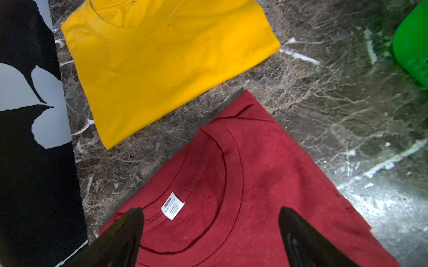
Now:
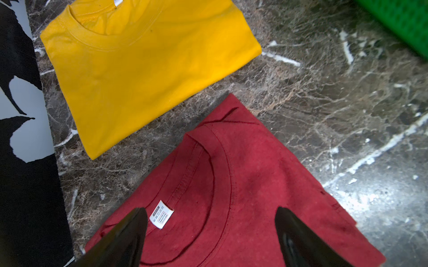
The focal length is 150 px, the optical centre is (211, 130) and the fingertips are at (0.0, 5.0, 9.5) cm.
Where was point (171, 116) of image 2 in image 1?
[184, 110]
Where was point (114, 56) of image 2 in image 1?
[131, 49]
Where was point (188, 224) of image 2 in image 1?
[198, 217]
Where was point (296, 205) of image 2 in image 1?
[309, 205]
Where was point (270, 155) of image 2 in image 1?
[285, 154]
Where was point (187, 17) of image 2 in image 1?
[205, 11]
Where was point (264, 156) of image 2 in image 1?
[278, 154]
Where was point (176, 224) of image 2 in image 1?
[187, 216]
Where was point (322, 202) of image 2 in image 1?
[336, 204]
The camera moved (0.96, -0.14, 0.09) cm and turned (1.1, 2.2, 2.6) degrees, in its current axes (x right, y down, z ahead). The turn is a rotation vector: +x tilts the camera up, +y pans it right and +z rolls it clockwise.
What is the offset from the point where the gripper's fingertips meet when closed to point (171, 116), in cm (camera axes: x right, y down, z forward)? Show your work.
Match in image 1: (184, 110)
Lens distortion: small
Without the rotation = (184, 110) rotated by (-1.1, -2.2, -2.6) degrees = (177, 114)
Shift in x = 177 - 171 = 6 px, too small to triangulate
Depth ≈ 20.4 cm
Right of the camera = (x - centre x) * depth / focal length = (171 - 211) * 20.4 / 150 = -5.4 cm
Down from the camera = (y - centre y) * depth / focal length = (116 - 130) * 20.4 / 150 = -1.9 cm
Offset = (right, down, depth) - fingertips = (-5.4, -1.9, 20.4) - (0.0, 5.0, 9.5) = (-5.4, -6.9, 10.9) cm
Between the fingers? no
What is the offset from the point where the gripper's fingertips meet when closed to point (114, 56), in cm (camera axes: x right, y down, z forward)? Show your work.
Match in image 1: (131, 49)
Lens distortion: small
Without the rotation = (131, 49) rotated by (-1.1, -2.2, -2.6) degrees = (121, 55)
Shift in x = 121 - 114 = 7 px, too small to triangulate
Depth ≈ 21.0 cm
Right of the camera ≈ -13.7 cm
Down from the camera ≈ -9.7 cm
Offset = (right, down, depth) - fingertips = (-13.7, -9.7, 21.0) - (0.0, 5.0, 9.5) = (-13.7, -14.7, 11.5) cm
Between the fingers? no
